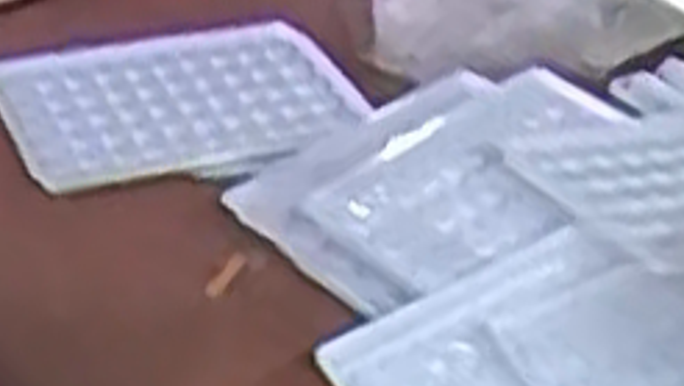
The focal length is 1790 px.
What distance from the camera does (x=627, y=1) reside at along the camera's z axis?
693 millimetres

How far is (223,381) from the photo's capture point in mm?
537

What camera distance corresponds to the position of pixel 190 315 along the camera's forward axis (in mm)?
558

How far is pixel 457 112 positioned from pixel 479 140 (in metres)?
0.033

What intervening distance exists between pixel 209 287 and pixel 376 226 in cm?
5.7

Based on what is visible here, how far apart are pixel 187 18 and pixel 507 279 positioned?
10.26 inches

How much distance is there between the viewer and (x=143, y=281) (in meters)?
0.574

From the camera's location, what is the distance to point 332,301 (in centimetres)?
57.6

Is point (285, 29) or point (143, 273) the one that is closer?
point (143, 273)

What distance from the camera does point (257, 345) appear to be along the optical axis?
21.64 inches

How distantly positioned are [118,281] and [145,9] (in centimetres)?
21.0

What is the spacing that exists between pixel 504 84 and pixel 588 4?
54mm

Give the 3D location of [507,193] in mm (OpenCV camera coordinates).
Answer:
(53, 0, 582)

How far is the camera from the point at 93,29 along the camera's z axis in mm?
748

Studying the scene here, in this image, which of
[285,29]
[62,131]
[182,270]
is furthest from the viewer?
[285,29]

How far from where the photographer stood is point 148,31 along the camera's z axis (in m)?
0.737

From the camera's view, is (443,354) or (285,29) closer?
(443,354)

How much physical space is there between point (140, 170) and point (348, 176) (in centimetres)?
8.2

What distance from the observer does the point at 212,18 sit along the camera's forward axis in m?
0.749

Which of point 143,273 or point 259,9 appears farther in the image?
point 259,9

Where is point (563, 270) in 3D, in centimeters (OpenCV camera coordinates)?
(6.6, 2.3, 54.5)

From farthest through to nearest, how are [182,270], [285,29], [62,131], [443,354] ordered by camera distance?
[285,29]
[62,131]
[182,270]
[443,354]

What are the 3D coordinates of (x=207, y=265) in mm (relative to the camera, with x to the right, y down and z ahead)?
(-43, 23, 572)
